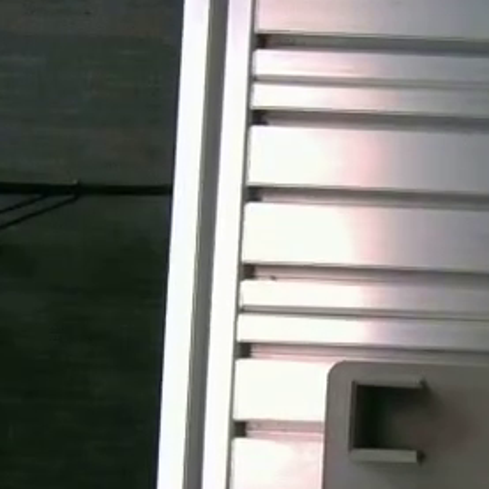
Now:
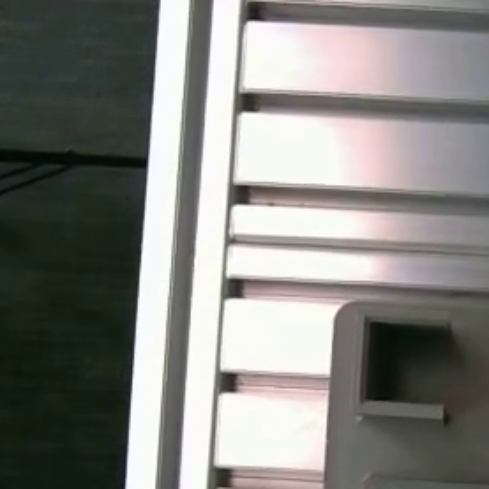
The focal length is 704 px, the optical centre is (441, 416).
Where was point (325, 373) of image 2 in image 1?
[321, 422]
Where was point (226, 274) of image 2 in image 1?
[237, 339]
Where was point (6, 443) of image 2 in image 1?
[19, 459]
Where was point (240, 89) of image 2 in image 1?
[247, 183]
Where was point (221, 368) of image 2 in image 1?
[234, 417]
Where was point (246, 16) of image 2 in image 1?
[250, 122]
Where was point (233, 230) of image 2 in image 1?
[242, 301]
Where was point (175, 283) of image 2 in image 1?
[194, 346]
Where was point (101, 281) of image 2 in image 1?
[108, 303]
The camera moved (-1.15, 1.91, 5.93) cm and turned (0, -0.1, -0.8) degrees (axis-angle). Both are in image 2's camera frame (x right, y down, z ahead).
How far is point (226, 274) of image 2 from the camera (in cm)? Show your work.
In image 1: (237, 339)
Lens distortion: small
With the camera's turn undone = (237, 339) rotated by (0, 0.1, 0.8) degrees = (239, 336)
Shift in y = 336 - 274 = 62 px
Pixels from centre = 336 - 416 = -80 px
Depth = (focal length * move down - pixels from centre * move ahead) / shift = (704 * 1.91 - (-80) * 5.93) / 62 = (1344.64 - (-474.4)) / 62 = 1819.04 / 62 = 29.3 cm
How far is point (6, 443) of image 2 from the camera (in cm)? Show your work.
In image 1: (19, 459)
Lens distortion: too large to triangulate
Estimated depth ≈ 114.2 cm
